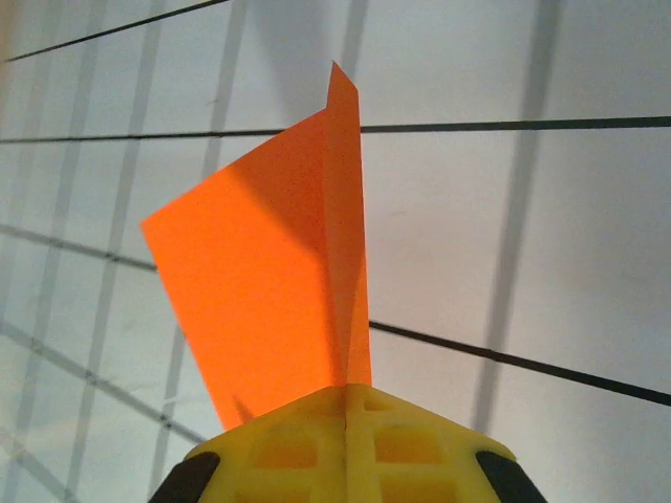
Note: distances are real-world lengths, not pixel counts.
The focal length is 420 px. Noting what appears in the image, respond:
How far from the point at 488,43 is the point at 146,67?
0.278 meters

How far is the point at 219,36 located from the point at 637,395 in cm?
31.9

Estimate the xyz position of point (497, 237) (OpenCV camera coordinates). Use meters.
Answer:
(0.071, -0.008, 0.180)

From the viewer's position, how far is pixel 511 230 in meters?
0.178

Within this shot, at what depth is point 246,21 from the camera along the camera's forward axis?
0.280 metres

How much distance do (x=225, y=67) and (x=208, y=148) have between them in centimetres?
5.7

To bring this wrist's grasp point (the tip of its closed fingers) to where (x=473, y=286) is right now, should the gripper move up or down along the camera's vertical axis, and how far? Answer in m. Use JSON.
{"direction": "up", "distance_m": 0.021}

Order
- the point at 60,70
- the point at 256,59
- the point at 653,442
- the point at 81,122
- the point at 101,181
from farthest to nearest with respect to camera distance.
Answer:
the point at 60,70, the point at 81,122, the point at 101,181, the point at 256,59, the point at 653,442

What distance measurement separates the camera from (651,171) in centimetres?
15.3

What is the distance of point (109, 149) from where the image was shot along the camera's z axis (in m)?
0.356

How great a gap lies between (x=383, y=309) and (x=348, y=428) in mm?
137

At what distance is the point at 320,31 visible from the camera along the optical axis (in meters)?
0.245

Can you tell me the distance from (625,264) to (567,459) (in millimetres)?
78

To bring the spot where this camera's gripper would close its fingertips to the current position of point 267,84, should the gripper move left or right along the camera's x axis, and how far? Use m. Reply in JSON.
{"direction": "left", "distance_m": 0.045}

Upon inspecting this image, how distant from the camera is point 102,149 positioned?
0.364 m

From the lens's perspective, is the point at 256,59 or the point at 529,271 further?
the point at 256,59

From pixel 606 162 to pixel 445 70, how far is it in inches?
3.36

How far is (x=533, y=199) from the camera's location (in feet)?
0.571

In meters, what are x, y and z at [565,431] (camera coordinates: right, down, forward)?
(0.090, 0.068, 0.159)

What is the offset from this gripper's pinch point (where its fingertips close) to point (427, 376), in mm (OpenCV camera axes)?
(40, 21, 97)

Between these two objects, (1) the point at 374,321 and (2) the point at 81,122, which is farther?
(2) the point at 81,122

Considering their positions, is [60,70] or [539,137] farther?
[60,70]

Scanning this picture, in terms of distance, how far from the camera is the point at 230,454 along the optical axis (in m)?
0.064

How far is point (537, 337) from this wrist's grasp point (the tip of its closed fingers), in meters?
0.110

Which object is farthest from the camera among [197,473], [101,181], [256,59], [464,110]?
[101,181]

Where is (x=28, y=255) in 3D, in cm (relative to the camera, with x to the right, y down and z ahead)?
(-31.3, -0.1, 41.8)

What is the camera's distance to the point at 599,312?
15.8cm
